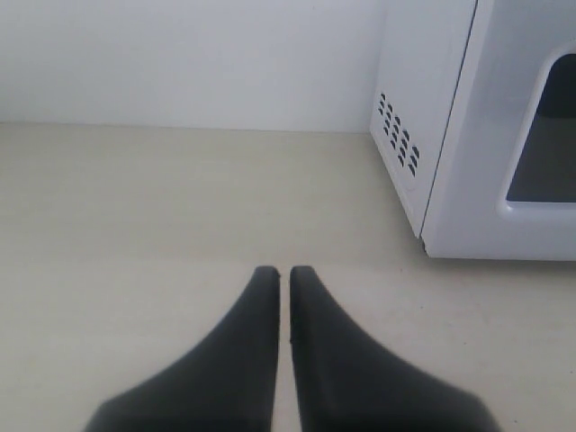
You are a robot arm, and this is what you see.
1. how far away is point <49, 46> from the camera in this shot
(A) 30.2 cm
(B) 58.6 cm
B
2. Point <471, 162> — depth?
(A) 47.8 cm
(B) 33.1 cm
B
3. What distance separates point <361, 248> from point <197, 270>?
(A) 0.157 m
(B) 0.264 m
A
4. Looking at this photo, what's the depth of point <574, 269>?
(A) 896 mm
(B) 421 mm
B
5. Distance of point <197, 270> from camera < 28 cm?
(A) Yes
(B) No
B
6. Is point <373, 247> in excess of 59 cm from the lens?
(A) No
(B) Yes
A
